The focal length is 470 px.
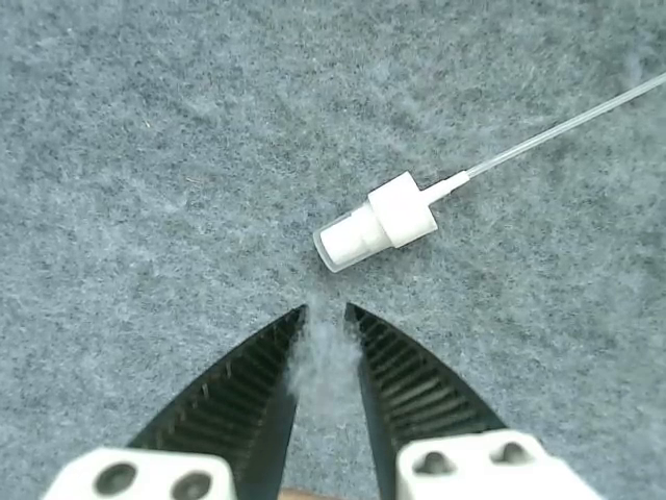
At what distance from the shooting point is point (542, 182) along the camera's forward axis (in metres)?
0.18

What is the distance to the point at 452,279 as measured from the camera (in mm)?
184

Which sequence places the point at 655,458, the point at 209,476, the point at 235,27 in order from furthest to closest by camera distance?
the point at 655,458 > the point at 235,27 > the point at 209,476

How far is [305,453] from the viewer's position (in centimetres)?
19.9

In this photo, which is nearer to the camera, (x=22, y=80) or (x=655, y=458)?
(x=22, y=80)

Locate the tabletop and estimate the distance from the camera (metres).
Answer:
[125,124], 0.173 metres

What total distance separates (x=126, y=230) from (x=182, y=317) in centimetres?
4.0

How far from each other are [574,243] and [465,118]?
6.5 cm

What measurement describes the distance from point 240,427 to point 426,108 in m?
0.13

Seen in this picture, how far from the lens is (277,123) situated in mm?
173

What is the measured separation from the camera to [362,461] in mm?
199

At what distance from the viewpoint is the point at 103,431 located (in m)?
0.20

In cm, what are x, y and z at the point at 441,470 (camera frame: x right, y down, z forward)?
(1.7, 3.5, 7.5)

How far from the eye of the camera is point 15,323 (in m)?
0.19

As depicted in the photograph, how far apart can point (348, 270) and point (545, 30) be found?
11.1 centimetres

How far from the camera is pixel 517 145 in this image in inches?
6.87

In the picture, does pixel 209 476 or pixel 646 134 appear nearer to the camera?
pixel 209 476

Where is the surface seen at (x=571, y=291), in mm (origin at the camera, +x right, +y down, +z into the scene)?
(94, 16, 186)
